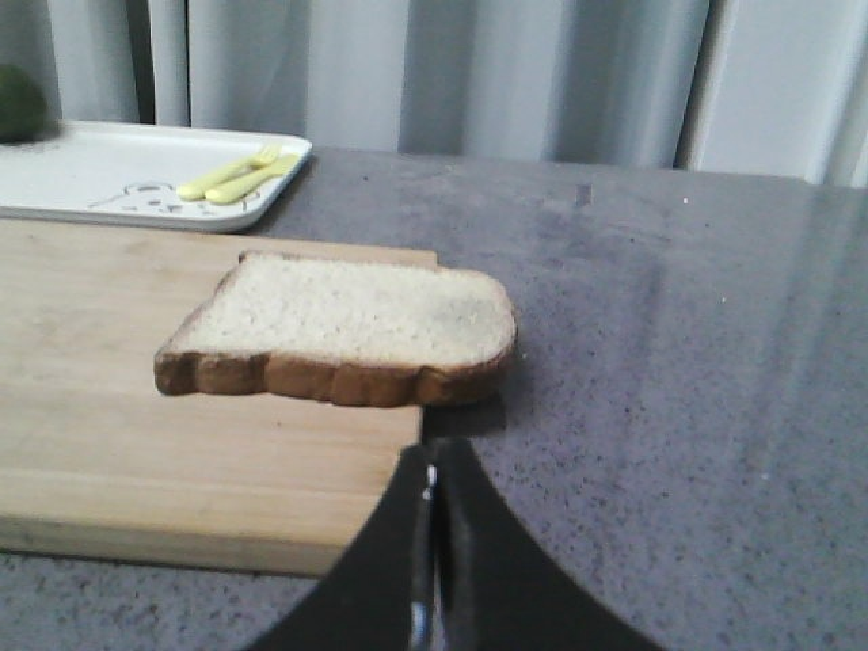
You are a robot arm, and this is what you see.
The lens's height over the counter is 16.3 cm.
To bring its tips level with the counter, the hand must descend 8.4 cm.
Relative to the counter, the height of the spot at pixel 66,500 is 1.6 cm.
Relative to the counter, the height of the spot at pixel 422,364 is 3.3 cm.
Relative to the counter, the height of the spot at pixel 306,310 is 3.3 cm.
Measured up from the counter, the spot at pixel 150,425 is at 1.7 cm.
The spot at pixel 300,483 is 1.6 cm above the counter.
